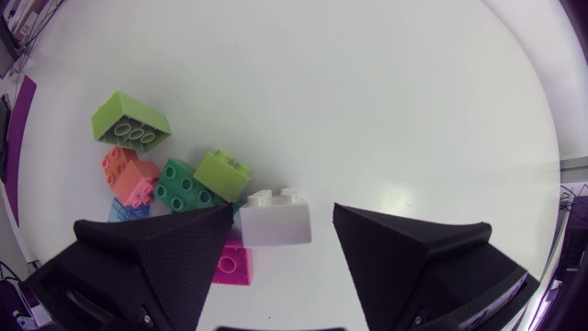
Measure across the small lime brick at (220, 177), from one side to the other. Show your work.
True size ≈ 2.3 cm
Edges: (212, 191), (233, 159)
Apparent size = sqrt((233 - 212)^2 + (191 - 159)^2) = 38 px
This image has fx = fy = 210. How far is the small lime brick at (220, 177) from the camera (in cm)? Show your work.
Depth = focal length * true size / apparent size = 210 * 2.3 / 38 = 12.7 cm
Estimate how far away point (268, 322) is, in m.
0.139
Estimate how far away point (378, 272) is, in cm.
6.7
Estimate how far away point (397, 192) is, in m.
0.152
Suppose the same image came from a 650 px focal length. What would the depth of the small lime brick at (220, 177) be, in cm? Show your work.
Depth = focal length * true size / apparent size = 650 * 2.3 / 38 = 39.3 cm
